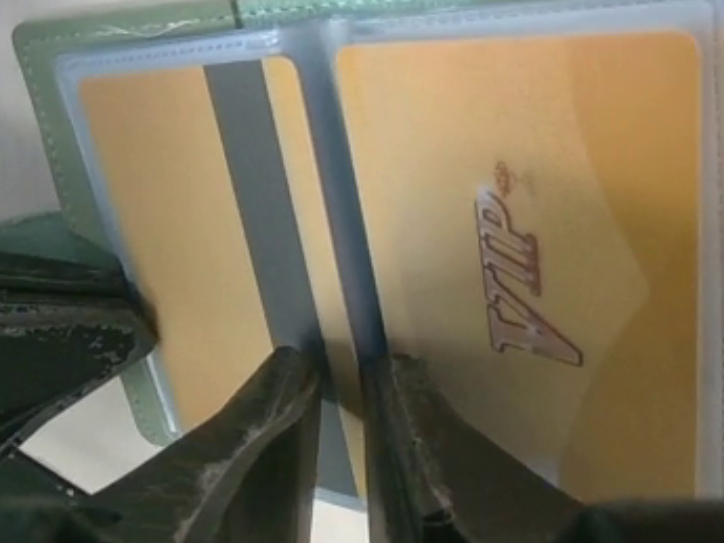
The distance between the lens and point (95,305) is 0.168 metres.
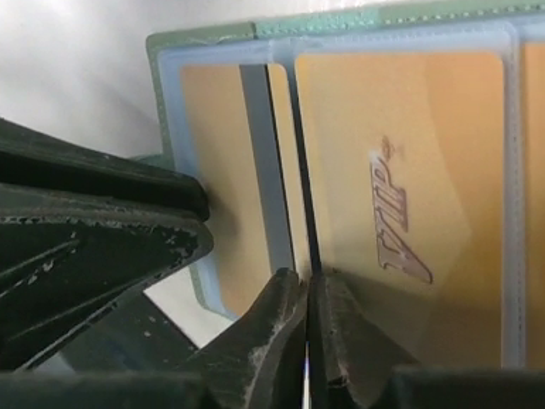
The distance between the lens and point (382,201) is 0.130 metres.
